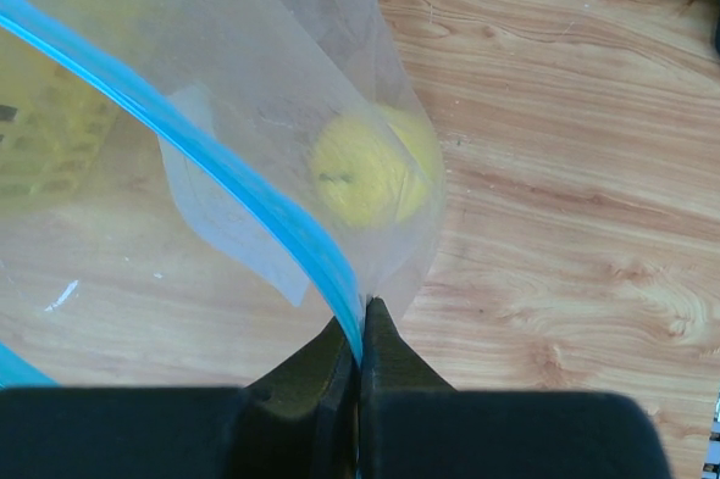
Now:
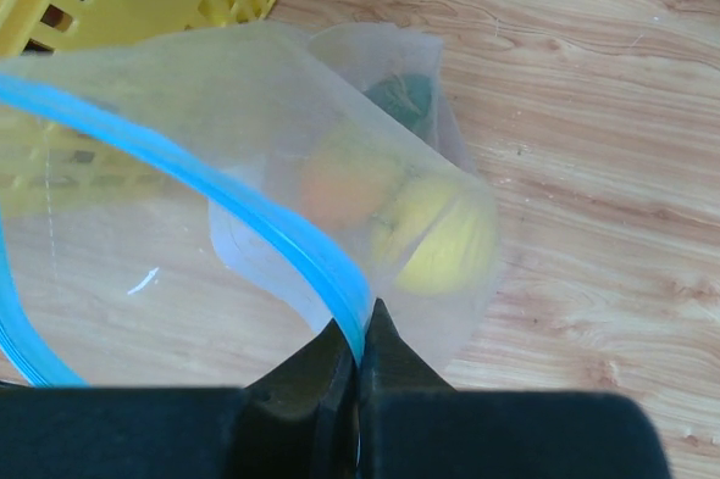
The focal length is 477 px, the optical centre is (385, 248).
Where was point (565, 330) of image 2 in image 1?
[510, 319]
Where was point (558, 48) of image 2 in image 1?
[493, 35]
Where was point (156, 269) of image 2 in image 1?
[76, 282]
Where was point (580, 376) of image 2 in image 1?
[525, 361]
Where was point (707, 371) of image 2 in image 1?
[641, 347]
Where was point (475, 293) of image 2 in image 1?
[420, 287]
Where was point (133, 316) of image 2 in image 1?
[53, 334]
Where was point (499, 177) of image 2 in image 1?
[440, 168]
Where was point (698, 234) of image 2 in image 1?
[631, 218]
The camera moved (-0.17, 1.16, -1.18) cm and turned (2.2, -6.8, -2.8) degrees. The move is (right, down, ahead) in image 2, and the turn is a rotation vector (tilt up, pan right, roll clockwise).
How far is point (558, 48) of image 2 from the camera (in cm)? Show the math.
Match in image 1: (493, 35)
Lens distortion: small
Corrected for the turn = (493, 35) rotated by (-2.2, 6.8, 2.8) degrees = (562, 56)
Disparity in y = 56 - 48 = 8 px, too small to triangulate
Depth ≈ 37.7 cm
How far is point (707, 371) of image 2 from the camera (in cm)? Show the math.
Match in image 1: (641, 347)
Lens distortion: small
Corrected for the turn = (641, 347) rotated by (-2.2, 6.8, 2.8) degrees = (716, 390)
Disparity in y = 390 - 371 = 19 px
Pixels from centre = 390 - 248 = 142 px
Depth = (focal length * move down - pixels from centre * move ahead) / disparity = (477 * 1.16 - 142 * (-1.18)) / 19 = (553.32 - (-167.56)) / 19 = 720.88 / 19 = 37.9 cm
